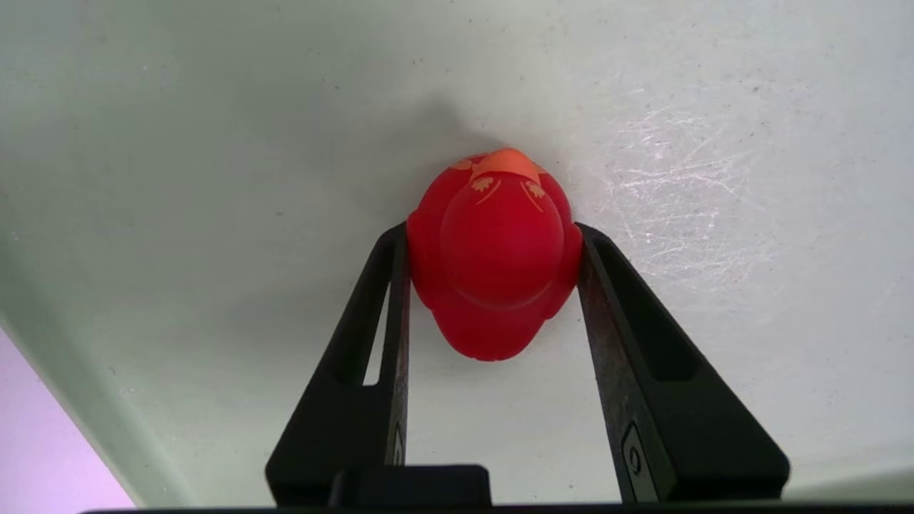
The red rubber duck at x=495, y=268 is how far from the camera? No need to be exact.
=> 3 inches.
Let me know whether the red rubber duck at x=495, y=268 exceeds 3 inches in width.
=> No.
